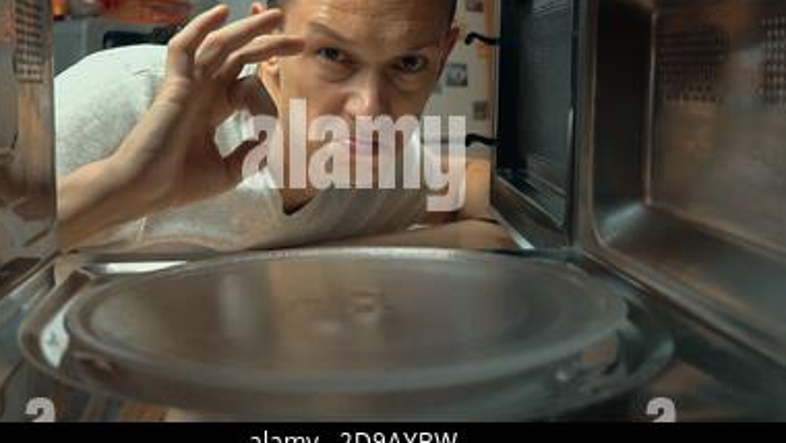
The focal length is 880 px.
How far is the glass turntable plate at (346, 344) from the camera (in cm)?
60.7
